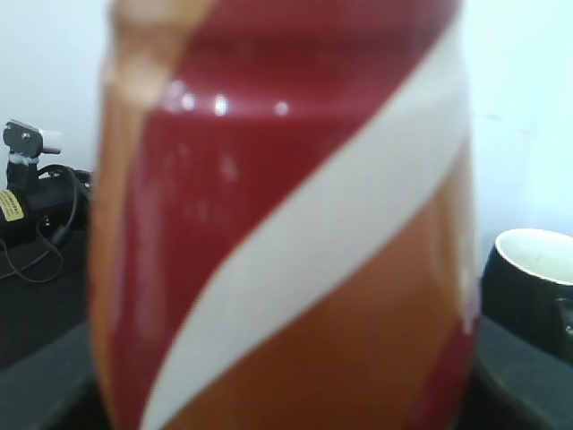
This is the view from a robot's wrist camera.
Question: What's the distance to point (522, 87) from the camera position?
Answer: Roughly 435 millimeters

Question: distance from camera to point (40, 275)?
Answer: Roughly 418 millimeters

Question: distance from point (522, 87) to point (502, 64)?
Answer: Roughly 30 millimeters

